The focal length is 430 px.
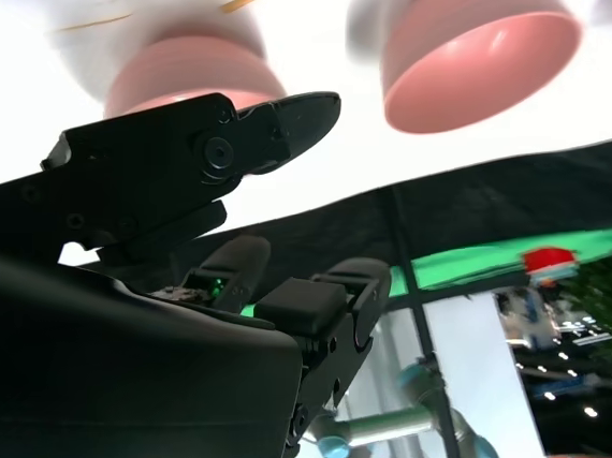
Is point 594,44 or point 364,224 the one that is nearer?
point 594,44

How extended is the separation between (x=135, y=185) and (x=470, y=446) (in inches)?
68.92

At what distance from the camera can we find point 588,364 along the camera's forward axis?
460.2 centimetres

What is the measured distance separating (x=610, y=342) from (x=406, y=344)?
8.713 ft

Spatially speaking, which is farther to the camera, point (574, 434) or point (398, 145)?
point (574, 434)

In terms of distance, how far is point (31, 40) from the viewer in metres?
0.221

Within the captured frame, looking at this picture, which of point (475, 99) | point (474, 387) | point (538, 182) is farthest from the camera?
point (474, 387)

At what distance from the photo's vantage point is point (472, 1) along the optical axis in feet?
0.736

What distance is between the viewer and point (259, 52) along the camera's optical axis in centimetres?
27.0

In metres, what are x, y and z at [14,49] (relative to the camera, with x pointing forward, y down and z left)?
(0.224, -0.094, 0.153)

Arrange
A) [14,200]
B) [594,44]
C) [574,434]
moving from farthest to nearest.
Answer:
[574,434] > [594,44] > [14,200]

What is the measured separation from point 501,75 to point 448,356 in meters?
1.806

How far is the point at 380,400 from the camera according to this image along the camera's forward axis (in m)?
1.727

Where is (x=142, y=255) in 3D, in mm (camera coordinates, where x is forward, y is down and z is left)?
(85, 5, 33)

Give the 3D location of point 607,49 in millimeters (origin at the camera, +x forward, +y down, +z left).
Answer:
(362, -157, -263)

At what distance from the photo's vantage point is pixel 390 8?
0.259 meters

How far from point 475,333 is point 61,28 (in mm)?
1976

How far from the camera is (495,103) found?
29.9 cm

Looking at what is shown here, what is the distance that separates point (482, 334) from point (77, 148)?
2053mm

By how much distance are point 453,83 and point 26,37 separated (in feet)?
0.878

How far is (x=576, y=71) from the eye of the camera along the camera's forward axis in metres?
0.385

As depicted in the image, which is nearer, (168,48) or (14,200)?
(14,200)

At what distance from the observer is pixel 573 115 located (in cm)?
48.7
